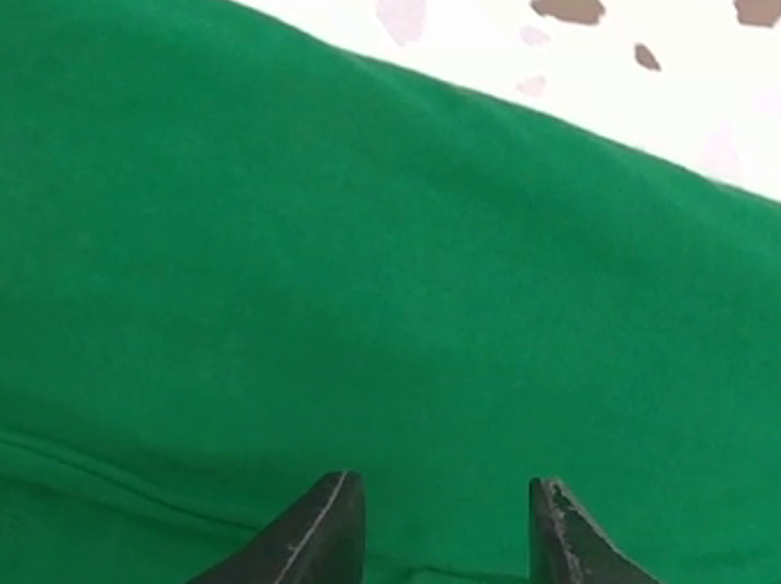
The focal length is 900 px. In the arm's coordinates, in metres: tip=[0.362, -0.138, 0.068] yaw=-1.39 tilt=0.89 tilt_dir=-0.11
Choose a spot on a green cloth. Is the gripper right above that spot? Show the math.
Green cloth: pixel (112, 259)
Going straight down, the gripper lands at: (371, 457)
Error right in the picture ≈ -0.053 m
Error up in the picture ≈ 0.041 m
Picture right, in the arm's axes = (cos(yaw), sin(yaw)) = (cos(-1.39), sin(-1.39)) = (0.180, -0.984)
Picture up, in the arm's axes = (-sin(yaw), cos(yaw)) = (0.984, 0.180)
Move = error right × picture right + error up × picture up = -0.053 × (0.180, -0.984) + 0.041 × (0.984, 0.180) = (0.031, 0.060) m
New position = tip + move = (0.362, -0.138) + (0.031, 0.060) = (0.393, -0.078) m
Length of the move = √(0.031² + 0.060²) = 0.068 m
Lined up (within 0.02 m)? 0.068 ≥ 0.02, so no
